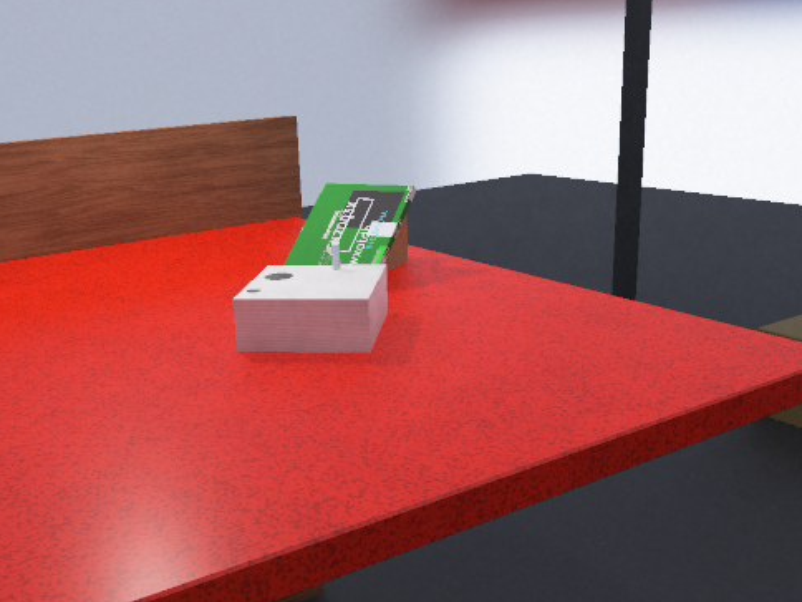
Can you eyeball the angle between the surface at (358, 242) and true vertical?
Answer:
~53°.
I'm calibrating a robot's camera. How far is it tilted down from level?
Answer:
~15°.
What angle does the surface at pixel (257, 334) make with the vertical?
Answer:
~0°.
